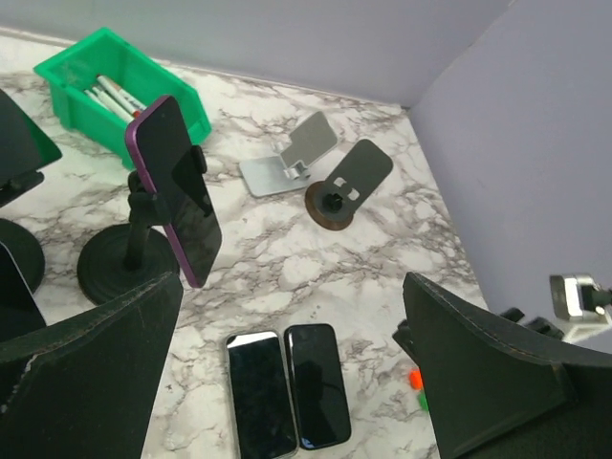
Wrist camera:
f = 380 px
are the fingers sitting to the right of the purple phone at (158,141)? Answer in JSON. Answer: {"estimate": true}
Moving the black phone stand at (126,255) so it sits at the purple phone: farther from the camera, or closer to the camera? Answer in JSON. Answer: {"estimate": "closer"}
To line up with the black phone stand at (126,255), should the gripper sidestep left or right? Answer in JSON. Answer: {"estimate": "left"}
In the picture, does the path from the black phone stand at (126,255) to the purple phone go down or up? Answer in JSON. Answer: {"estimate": "up"}
